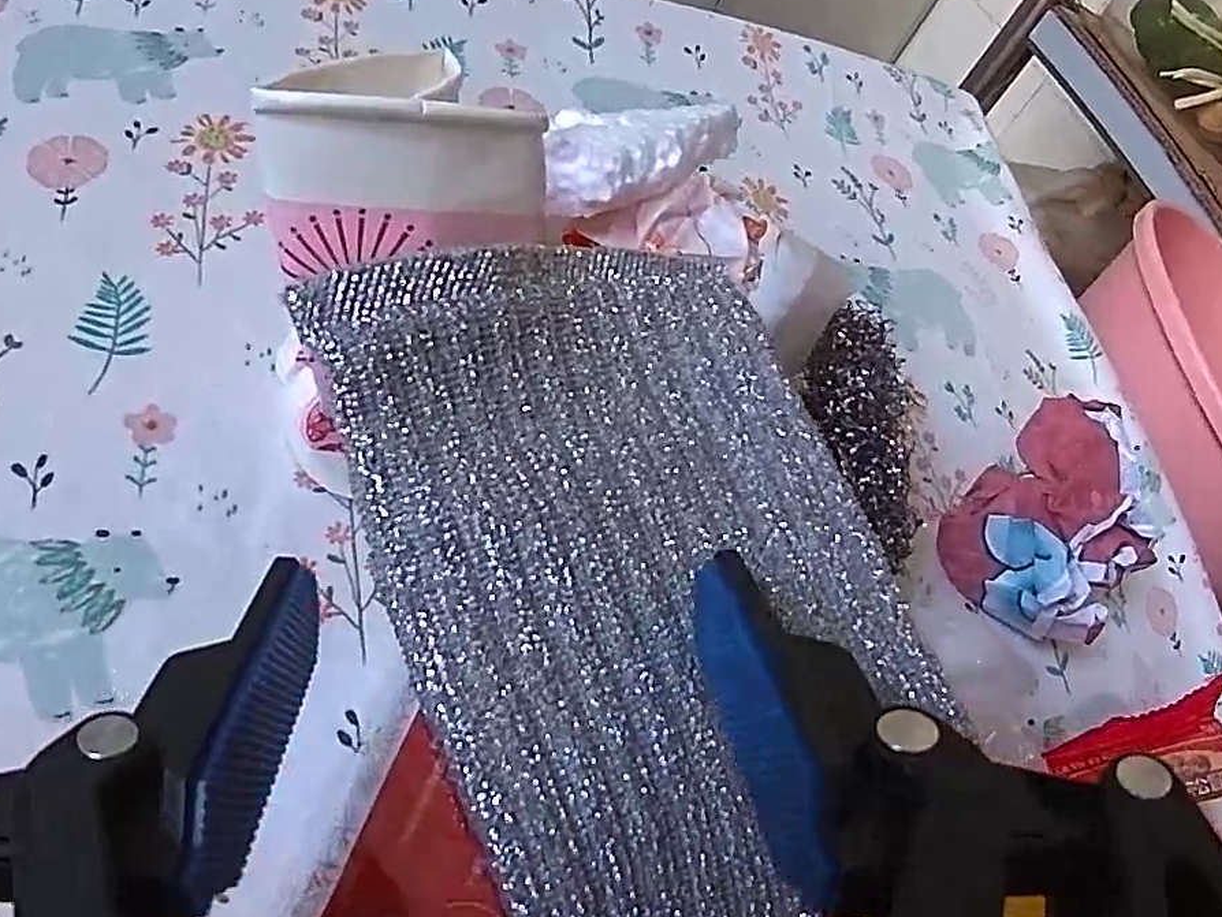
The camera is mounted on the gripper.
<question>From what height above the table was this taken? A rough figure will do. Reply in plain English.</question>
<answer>The camera is at 16 cm.</answer>
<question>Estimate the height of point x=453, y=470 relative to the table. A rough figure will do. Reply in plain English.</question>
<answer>It's 5 cm up.</answer>
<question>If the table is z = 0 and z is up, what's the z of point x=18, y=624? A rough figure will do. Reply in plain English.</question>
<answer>Its height is 0 cm.</answer>
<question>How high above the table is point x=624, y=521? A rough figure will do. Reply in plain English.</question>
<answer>It's 5 cm up.</answer>
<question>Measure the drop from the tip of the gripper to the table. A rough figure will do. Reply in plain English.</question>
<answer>The tips are 4 cm up.</answer>
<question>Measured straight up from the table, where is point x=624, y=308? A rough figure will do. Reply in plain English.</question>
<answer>Its height is 6 cm.</answer>
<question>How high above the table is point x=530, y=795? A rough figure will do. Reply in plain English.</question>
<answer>It's 5 cm up.</answer>
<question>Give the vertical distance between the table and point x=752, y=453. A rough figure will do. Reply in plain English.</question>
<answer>Its height is 6 cm.</answer>
